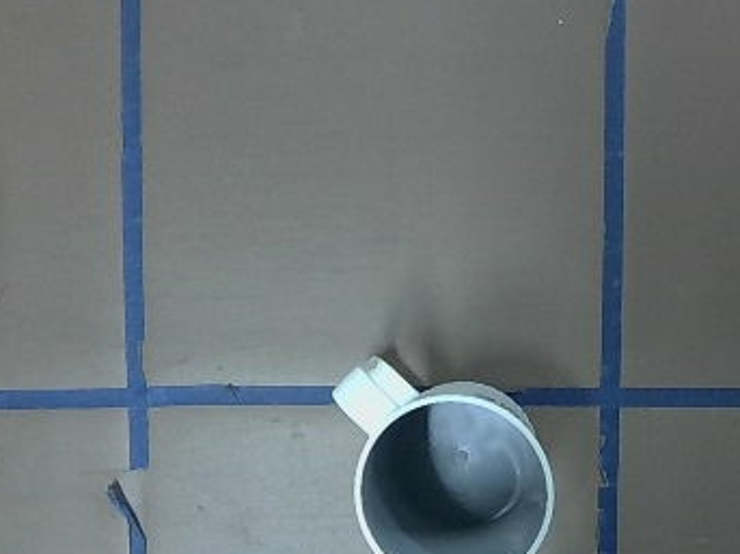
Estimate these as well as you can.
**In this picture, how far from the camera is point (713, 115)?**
around 0.482 m

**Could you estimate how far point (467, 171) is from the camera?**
around 0.500 m

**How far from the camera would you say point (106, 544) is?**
around 0.531 m

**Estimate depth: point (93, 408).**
around 0.529 m

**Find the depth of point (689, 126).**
around 0.484 m

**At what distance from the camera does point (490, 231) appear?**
around 0.500 m

